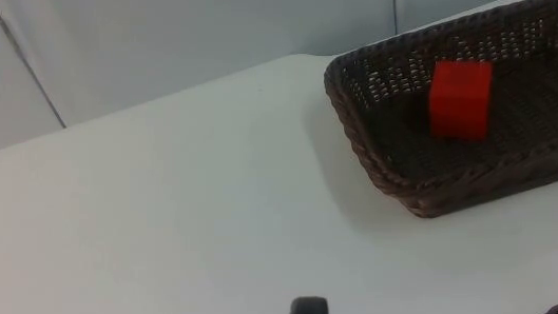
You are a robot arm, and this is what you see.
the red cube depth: 55.3 centimeters
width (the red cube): 5.1 centimeters
